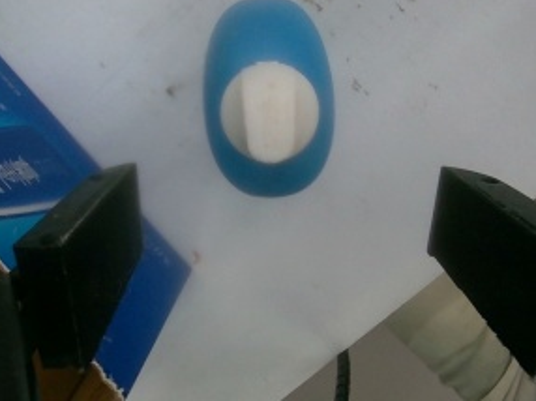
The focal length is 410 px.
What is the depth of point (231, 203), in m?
0.331
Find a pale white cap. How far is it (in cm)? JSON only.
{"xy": [268, 105], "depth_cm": 12.6}
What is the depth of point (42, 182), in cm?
24.1
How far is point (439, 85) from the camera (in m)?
0.312
